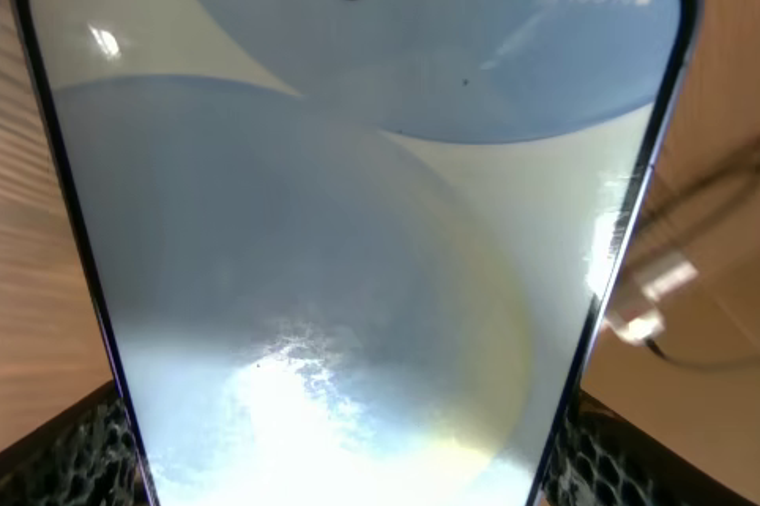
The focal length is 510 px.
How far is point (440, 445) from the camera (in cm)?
8.6
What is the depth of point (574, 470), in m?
0.08
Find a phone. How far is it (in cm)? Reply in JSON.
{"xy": [357, 122], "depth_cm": 6.4}
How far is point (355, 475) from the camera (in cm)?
9.1
